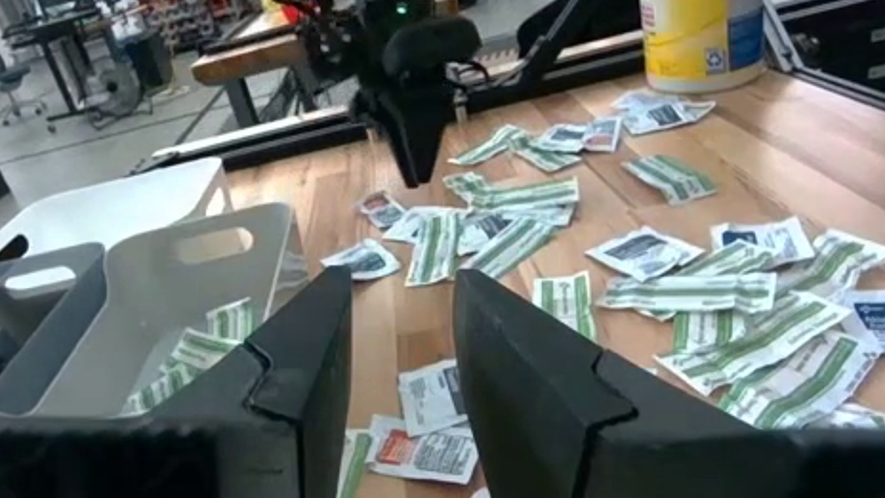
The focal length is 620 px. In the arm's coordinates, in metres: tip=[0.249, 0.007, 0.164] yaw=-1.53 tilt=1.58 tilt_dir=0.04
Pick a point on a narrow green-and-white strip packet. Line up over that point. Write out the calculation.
Narrow green-and-white strip packet: at (784, 395)
Where the gripper would land: below the image
Gap right in the image ≈ 0.148 m
Gap up in the image ≈ 0.138 m
Image right, in the arm's axes = (cos(yaw), sin(yaw)) = (cos(-1.53), sin(-1.53)) = (0.041, -0.999)
Image up, in the arm's axes = (-sin(yaw), cos(yaw)) = (0.999, 0.041)
Move = gap right × image right + gap up × image up = 0.148 × (0.041, -0.999) + 0.138 × (0.999, 0.041) = (0.144, -0.142) m
New position = tip + move = (0.249, 0.007) + (0.144, -0.142) = (0.393, -0.135) m
Distance to move = √(0.144² + (-0.142)²) = 0.202 m
Lined up before moving (within 0.02 m)? 0.202 ≥ 0.02, so no
